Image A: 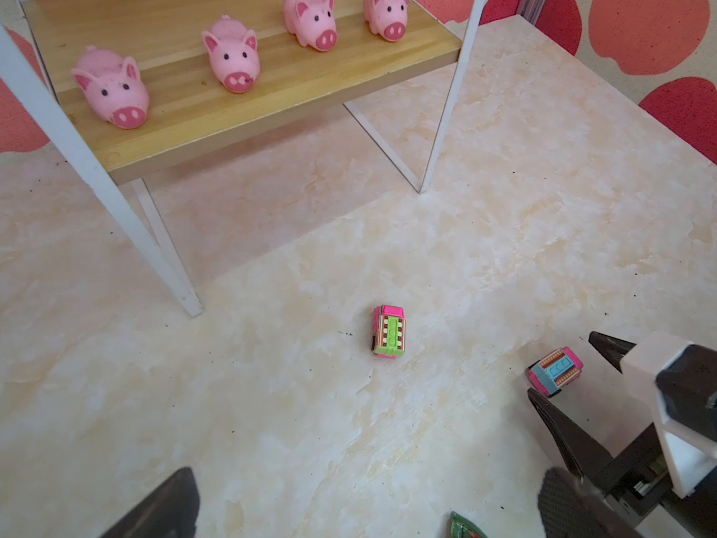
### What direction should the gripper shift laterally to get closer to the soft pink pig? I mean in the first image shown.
Left

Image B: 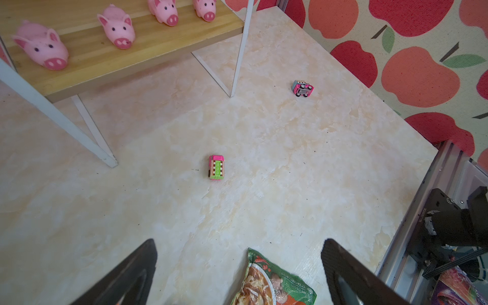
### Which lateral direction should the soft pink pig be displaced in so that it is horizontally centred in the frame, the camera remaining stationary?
Right

